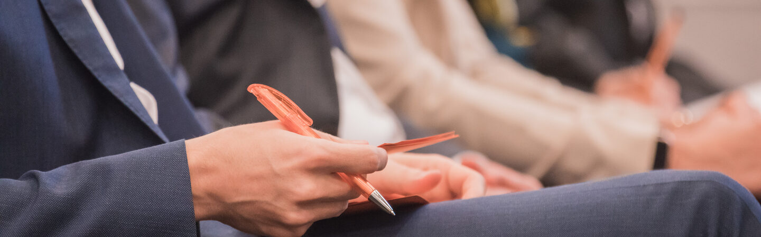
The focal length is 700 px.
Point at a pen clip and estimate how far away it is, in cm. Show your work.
Pixel: (278, 103)
Opposite edges: (249, 85), (311, 125)
Size in pixels = √((311 - 249)² + (125 - 85)²) = 74 px
Physical size ≈ 5.0 cm
Depth = focal length · physical size / size in pixels = 700 · 5.0 / 74 = 47.3 cm
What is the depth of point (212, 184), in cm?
46.1
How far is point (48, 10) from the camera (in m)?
0.533
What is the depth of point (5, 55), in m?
0.501
